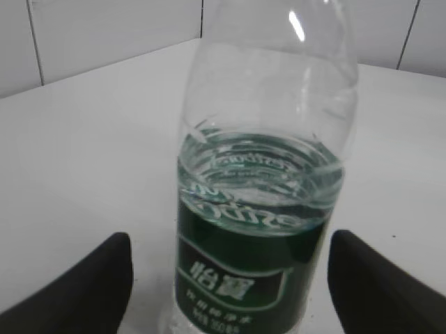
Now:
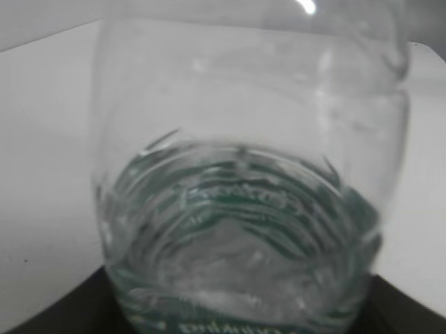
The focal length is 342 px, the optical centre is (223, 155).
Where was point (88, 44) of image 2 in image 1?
[171, 67]
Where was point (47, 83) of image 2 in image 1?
[134, 103]
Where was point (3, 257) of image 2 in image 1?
hidden
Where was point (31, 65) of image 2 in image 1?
[120, 84]
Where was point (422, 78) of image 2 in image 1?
out of view
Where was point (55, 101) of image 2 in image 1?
[141, 122]
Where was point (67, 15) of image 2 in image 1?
[155, 37]
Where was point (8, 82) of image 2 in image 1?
[100, 99]
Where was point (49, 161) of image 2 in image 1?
[135, 184]
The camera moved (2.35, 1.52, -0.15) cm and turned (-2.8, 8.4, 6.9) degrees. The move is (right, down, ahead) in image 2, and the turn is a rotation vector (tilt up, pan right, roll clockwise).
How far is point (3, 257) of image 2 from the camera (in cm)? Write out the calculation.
Match in image 1: hidden, so can't triangulate
Depth ≈ 17.4 cm
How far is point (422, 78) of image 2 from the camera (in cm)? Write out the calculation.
Match in image 1: out of view, so can't triangulate
Depth ≈ 44.7 cm
